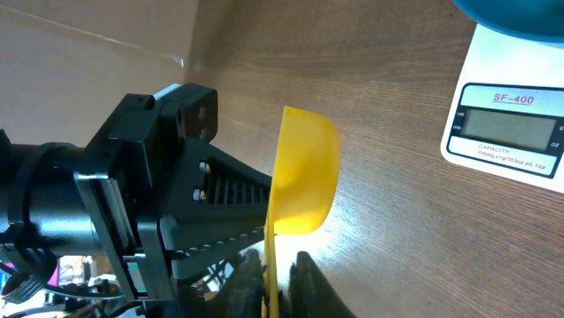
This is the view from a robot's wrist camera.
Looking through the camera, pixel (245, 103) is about 53 cm away.
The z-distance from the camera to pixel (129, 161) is 12 cm.
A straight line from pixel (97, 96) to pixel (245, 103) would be 42 cm long.
